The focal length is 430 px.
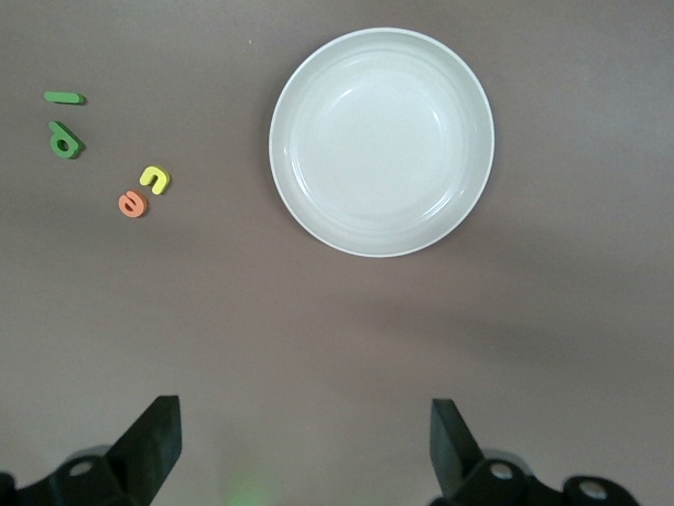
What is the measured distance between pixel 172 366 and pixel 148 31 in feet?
1.15

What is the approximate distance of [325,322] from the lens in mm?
464

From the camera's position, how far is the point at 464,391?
48.3 centimetres

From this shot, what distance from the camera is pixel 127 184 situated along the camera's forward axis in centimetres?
42.4

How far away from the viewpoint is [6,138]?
1.357 ft

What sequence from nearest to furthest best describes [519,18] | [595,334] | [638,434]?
[519,18] → [595,334] → [638,434]

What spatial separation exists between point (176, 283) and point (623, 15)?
0.49 meters

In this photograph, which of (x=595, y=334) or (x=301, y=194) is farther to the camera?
(x=595, y=334)

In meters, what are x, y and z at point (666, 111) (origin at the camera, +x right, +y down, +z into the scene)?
(0.295, -0.126, 0.377)

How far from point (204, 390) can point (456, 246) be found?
0.33m

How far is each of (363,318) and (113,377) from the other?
1.009 ft

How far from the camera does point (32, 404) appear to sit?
52.2 centimetres

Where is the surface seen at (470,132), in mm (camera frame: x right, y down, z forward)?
(119, -107, 378)

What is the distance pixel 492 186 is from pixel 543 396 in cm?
25.2

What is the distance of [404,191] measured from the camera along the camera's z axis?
409mm

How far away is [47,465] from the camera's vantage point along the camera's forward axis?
0.56 meters

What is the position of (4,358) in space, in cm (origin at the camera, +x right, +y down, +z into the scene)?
(-39.4, 12.6, 50.2)

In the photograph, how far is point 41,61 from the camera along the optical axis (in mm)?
388

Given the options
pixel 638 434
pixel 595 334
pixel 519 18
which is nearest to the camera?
pixel 519 18

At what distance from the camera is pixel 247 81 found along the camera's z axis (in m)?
0.39

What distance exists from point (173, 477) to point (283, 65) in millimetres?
518

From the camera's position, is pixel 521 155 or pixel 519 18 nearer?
pixel 519 18

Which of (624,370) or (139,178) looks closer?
(139,178)
